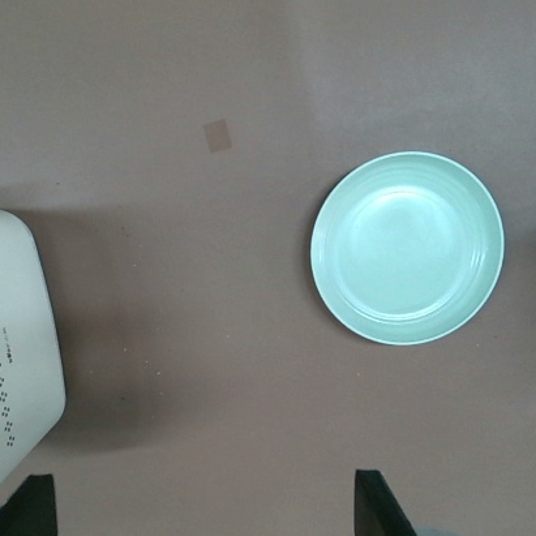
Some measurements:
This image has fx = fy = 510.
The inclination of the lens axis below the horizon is 83°.
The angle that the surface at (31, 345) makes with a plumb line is 0°.
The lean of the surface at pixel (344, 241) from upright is 81°.
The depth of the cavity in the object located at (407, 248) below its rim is 13 mm.
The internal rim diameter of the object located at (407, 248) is 186 mm.
